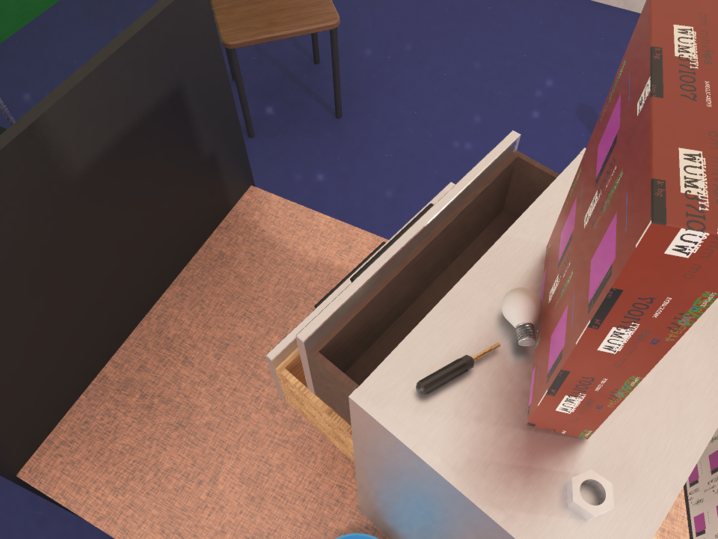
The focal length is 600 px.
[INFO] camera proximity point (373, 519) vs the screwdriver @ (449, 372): screwdriver @ (449, 372)
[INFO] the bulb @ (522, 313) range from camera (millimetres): 563
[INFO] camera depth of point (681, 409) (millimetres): 540
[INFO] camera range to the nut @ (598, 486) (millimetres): 495
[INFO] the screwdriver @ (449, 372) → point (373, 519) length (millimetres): 453
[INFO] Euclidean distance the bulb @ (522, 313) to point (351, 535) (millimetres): 508
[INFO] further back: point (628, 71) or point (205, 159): point (205, 159)
